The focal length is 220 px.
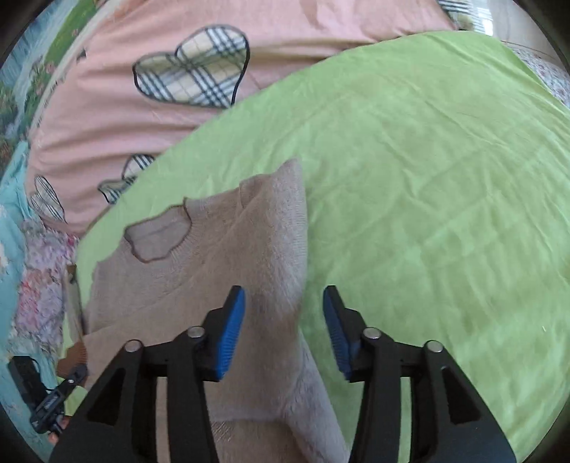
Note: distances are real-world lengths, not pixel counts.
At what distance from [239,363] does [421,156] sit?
21.3 centimetres

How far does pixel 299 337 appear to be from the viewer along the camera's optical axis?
0.390ft

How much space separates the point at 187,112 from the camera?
31.9 cm

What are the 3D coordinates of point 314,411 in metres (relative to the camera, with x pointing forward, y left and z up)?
(0.089, -0.017, -0.095)

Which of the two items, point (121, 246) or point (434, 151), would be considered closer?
point (434, 151)

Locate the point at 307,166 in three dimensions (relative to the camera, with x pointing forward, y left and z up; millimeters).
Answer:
(212, -25, 69)

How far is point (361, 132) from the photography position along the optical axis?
197 mm

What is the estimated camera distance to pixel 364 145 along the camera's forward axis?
0.19 m

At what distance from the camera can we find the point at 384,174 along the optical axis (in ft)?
0.54

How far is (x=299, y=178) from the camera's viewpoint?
18.0cm

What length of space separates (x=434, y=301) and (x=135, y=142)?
19.48 inches

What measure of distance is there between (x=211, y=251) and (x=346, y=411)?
0.595 ft

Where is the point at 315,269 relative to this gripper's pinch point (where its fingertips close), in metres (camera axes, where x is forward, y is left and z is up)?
(0.030, -0.023, 0.011)

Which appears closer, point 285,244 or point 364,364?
point 364,364

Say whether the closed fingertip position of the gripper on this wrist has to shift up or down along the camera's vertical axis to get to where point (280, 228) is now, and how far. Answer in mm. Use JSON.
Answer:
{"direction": "up", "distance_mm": 41}

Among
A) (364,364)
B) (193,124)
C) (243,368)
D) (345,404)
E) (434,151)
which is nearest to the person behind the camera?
(364,364)

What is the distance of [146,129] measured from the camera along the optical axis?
0.32 meters

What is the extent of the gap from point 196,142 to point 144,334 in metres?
0.30

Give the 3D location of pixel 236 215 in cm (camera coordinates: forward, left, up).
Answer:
(22.1, 4.8, 2.0)

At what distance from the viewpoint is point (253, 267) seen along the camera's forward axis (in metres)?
0.16

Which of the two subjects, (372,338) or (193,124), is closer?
(372,338)

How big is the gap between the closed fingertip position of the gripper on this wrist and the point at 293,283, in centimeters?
1.2

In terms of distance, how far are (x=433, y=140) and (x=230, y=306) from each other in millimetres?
209

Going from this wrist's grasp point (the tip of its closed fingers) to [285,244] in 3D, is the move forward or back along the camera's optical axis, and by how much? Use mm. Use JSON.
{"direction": "forward", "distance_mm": 23}

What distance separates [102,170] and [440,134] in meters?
0.58

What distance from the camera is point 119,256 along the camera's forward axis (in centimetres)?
29.6

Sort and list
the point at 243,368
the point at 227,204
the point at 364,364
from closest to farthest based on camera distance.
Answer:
the point at 364,364, the point at 243,368, the point at 227,204
